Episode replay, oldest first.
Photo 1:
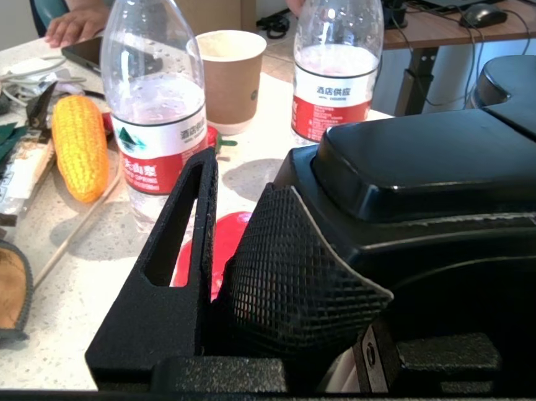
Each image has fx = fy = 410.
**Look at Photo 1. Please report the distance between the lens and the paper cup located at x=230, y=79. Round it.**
It's roughly 0.40 metres from the lens.

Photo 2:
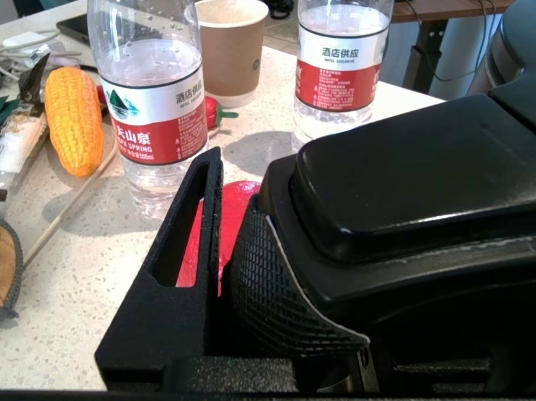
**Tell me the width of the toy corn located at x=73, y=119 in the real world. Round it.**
Around 0.05 metres across.

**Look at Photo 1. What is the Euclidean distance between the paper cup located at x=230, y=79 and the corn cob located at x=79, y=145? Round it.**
Best guess: 0.16 metres.

